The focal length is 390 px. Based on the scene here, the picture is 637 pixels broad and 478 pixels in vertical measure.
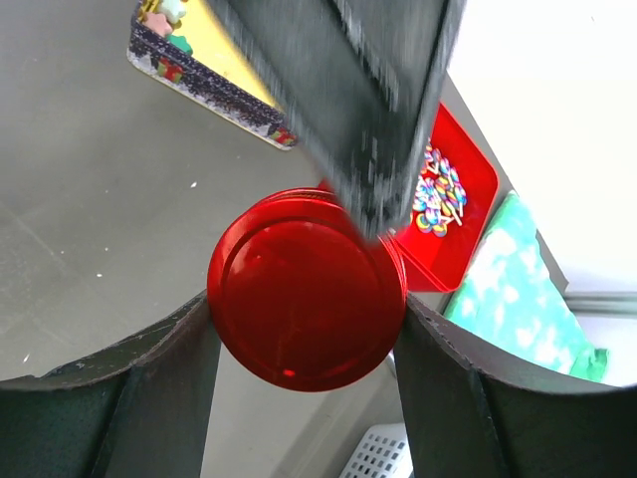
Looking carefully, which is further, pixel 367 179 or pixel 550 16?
pixel 550 16

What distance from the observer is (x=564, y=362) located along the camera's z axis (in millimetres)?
550

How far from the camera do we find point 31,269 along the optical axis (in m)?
0.274

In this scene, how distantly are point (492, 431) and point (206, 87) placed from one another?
0.330 metres

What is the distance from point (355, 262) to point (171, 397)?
0.059 metres

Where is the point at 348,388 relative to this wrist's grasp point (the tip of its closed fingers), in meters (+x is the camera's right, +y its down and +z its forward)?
(0.035, 0.132, 0.257)

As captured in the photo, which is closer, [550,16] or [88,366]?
[88,366]

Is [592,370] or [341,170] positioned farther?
[592,370]

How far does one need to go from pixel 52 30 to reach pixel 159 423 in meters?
0.341

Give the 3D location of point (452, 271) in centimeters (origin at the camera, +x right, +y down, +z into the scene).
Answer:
(15.1, 3.3, 44.0)

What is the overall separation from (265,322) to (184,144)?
0.872 ft

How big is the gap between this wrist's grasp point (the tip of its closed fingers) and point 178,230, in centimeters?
21.8

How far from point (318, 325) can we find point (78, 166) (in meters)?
0.269

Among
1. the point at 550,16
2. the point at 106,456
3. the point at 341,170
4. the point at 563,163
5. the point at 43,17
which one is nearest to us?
the point at 106,456

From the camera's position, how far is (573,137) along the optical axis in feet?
1.679

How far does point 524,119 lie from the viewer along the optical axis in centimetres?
53.6

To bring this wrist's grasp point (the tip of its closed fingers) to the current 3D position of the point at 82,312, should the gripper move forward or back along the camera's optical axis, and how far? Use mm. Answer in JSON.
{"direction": "forward", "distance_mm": 138}

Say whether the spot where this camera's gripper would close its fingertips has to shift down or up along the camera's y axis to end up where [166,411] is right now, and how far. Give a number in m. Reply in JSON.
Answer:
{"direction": "down", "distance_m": 0.018}

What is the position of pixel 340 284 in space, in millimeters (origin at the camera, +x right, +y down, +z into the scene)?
(7, 12, 115)

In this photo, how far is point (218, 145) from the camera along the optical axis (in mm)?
358

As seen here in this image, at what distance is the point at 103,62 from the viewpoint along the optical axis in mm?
314

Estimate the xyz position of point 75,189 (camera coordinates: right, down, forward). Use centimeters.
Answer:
(-18.5, -4.0, 29.4)

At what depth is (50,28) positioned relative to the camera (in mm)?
297

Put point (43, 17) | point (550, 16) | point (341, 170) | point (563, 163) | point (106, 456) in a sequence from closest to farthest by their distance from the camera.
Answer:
point (106, 456)
point (341, 170)
point (43, 17)
point (550, 16)
point (563, 163)

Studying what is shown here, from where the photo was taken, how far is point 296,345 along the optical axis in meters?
0.122

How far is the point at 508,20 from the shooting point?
46.8cm

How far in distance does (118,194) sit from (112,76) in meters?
0.099
